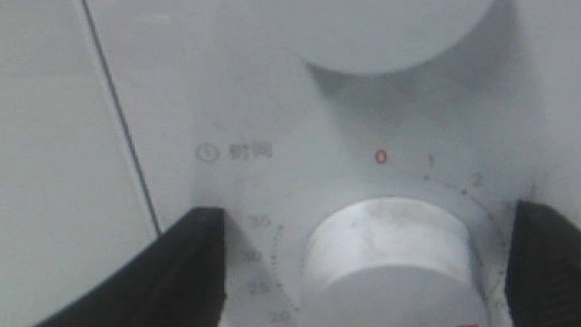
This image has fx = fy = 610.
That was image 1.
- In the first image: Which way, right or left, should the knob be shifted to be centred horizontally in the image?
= left
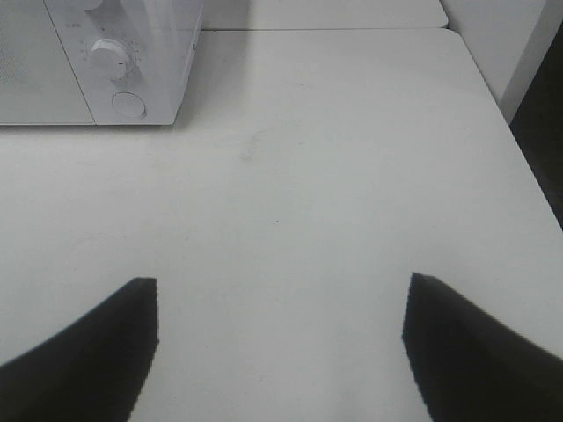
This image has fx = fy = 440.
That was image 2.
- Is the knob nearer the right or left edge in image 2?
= left
